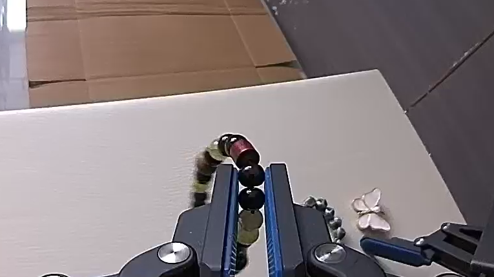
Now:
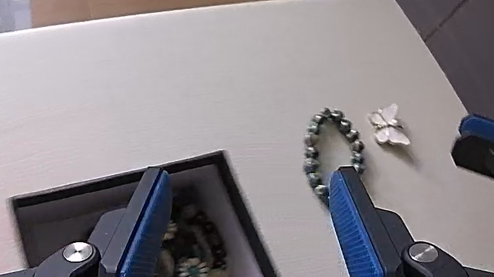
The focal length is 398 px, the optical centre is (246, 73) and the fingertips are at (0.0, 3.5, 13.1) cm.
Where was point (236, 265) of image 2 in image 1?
out of view
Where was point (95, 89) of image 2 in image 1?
[90, 176]
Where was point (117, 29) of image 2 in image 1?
[115, 114]
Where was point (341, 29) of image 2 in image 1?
[330, 115]
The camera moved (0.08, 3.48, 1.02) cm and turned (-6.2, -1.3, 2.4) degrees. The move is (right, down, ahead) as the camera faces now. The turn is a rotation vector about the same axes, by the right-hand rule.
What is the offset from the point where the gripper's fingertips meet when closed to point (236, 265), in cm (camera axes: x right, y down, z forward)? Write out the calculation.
Same point in image 1: out of view, so can't triangulate
Depth by eye ≈ 18.6 cm
Right of the camera ≈ -0.5 cm
Down from the camera ≈ 9.8 cm
Offset = (right, down, depth) − fingertips = (-0.5, 9.8, 18.6) − (0.0, 3.5, 13.1) = (-0.5, 6.3, 5.5) cm
Would closing now pinch that exact spot? no
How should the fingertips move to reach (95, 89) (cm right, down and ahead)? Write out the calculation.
Same point in image 1: (90, 176)
Lens distortion: too large to triangulate
Depth by eye ≈ 23.9 cm
Right of the camera ≈ -9.6 cm
Down from the camera ≈ 1.0 cm
Offset = (right, down, depth) − fingertips = (-9.6, 1.0, 23.9) − (0.0, 3.5, 13.1) = (-9.6, -2.5, 10.8) cm
Would closing now pinch that exact spot? no
